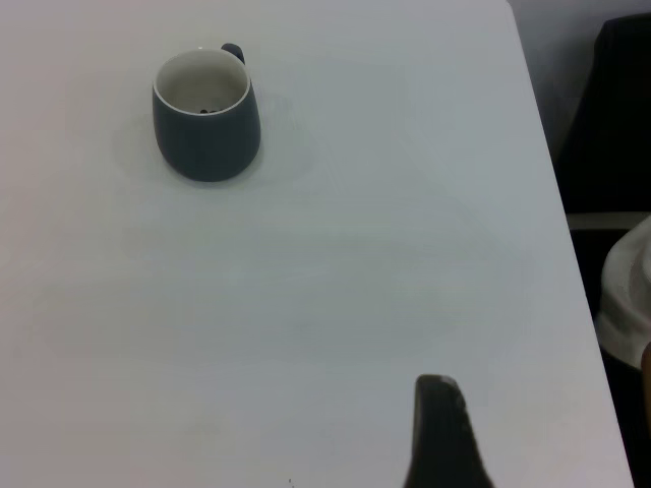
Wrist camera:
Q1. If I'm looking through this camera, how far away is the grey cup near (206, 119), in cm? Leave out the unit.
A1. 49.6

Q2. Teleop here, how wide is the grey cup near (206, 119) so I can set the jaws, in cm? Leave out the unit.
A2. 8.9

